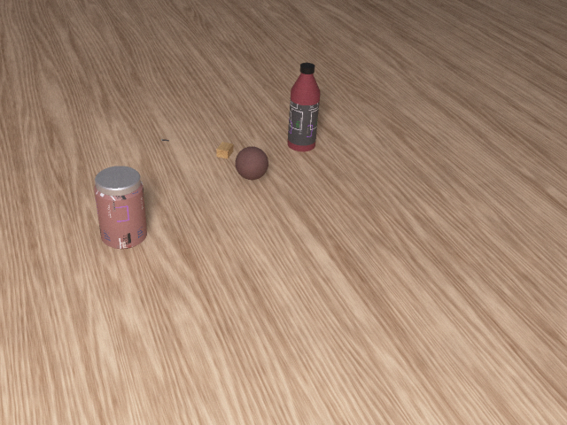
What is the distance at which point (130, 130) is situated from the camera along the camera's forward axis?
143.7 centimetres

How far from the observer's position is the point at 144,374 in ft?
2.911

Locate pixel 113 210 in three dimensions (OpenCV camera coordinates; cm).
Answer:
(-27.5, -0.4, 104.7)

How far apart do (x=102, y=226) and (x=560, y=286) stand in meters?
0.775

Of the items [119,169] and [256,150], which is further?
[256,150]

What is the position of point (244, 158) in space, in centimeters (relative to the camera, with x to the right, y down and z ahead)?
(-7.7, -10.5, 125.8)

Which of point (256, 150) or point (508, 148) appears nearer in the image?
point (256, 150)

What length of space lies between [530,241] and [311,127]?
49.5cm

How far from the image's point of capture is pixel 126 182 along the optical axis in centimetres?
104.3

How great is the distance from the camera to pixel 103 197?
1.039m

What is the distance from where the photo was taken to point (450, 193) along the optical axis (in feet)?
4.257

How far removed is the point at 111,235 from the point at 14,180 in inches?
12.19

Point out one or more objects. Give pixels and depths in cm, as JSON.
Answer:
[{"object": "ball", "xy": [252, 163], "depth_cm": 125.4}, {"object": "block", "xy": [224, 150], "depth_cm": 135.2}, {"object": "jar", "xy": [120, 206], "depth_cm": 104.4}, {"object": "bottle", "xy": [304, 111], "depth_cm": 134.4}]

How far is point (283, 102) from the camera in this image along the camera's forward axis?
5.224 ft

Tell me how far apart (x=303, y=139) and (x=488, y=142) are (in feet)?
1.437

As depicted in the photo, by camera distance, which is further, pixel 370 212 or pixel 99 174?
pixel 370 212

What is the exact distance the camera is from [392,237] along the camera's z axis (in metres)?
1.168

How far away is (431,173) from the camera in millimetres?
1358
